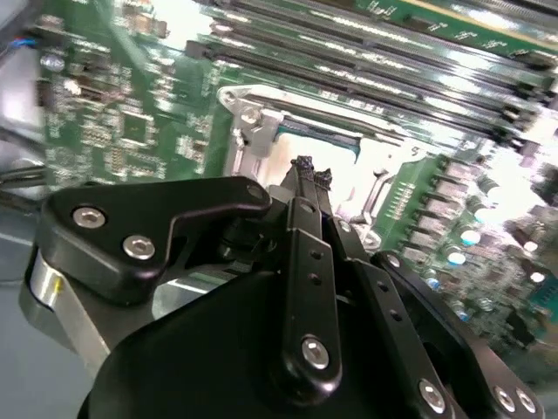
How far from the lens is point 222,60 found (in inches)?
6.16

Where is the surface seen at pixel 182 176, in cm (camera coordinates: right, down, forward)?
(-5.2, -1.7, 18.9)

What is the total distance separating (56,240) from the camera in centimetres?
6.7

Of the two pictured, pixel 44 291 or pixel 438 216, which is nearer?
pixel 44 291

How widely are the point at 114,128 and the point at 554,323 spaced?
0.873ft

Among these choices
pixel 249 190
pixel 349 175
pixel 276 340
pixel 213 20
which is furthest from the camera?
pixel 349 175

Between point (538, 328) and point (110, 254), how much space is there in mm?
232

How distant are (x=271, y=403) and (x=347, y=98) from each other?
0.135 metres

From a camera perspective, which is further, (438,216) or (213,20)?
(438,216)

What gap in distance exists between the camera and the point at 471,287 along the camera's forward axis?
20.4cm

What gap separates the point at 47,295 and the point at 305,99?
12.8 cm

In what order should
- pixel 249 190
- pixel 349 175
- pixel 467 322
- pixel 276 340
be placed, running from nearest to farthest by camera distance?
pixel 276 340
pixel 249 190
pixel 349 175
pixel 467 322

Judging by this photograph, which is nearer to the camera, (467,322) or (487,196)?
(487,196)

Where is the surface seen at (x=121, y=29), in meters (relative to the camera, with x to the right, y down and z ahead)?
(-0.071, -0.082, 0.157)

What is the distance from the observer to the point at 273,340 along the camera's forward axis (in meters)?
0.067

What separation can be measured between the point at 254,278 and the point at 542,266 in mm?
184

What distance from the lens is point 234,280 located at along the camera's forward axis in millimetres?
83

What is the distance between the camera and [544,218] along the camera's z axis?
7.03 inches

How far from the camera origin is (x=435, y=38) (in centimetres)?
14.3

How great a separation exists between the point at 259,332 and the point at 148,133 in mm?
141

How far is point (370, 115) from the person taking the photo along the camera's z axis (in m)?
0.162

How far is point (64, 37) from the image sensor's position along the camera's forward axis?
16.1cm

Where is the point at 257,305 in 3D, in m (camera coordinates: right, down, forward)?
(-0.004, 0.022, 0.077)
